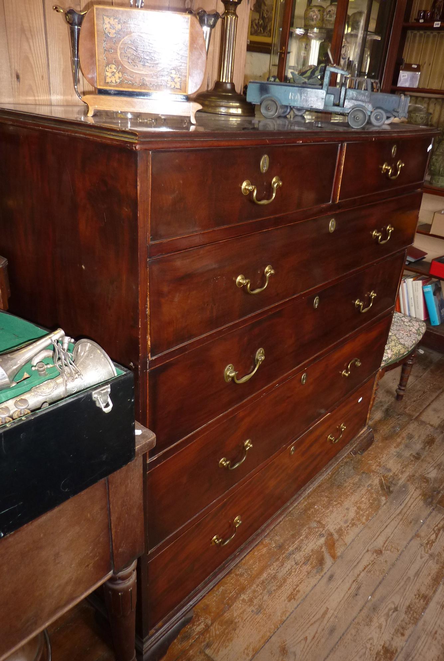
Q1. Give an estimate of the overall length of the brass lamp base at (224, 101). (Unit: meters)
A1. ~0.162 meters

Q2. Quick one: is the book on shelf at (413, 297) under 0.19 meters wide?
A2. yes

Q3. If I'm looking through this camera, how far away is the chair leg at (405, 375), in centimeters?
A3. ~319.8 centimeters

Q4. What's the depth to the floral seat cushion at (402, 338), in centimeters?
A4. ~292.5 centimeters

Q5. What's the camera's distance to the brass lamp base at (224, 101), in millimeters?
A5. ~1997 millimeters

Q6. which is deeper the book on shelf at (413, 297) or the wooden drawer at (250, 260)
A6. the book on shelf

